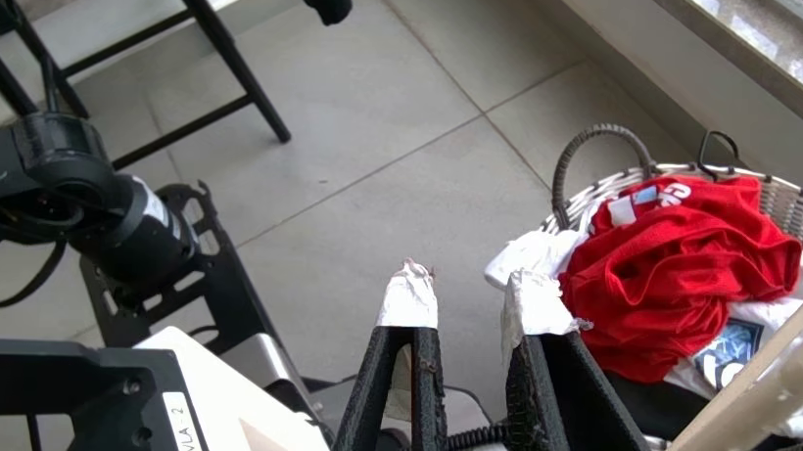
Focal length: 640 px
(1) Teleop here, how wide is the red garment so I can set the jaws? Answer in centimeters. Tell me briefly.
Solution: About 18.2 cm across.
